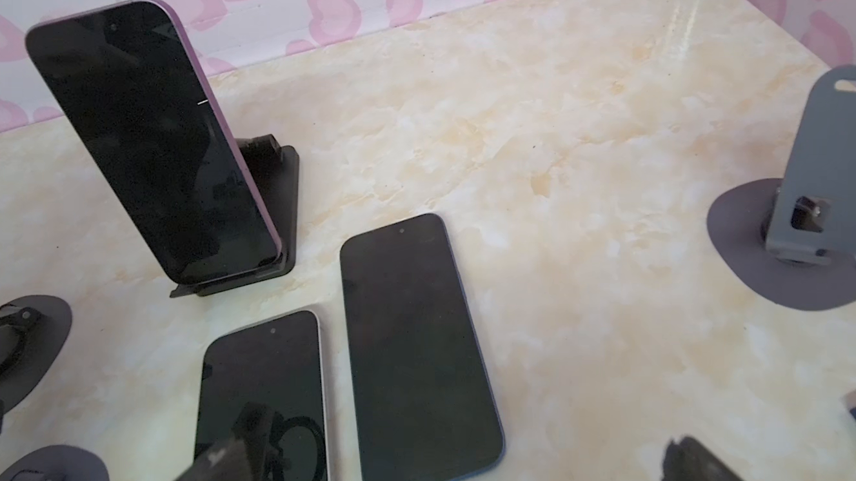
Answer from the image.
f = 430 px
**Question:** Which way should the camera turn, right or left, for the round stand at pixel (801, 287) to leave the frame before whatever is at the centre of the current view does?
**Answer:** left

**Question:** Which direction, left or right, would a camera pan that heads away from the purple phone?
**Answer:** right

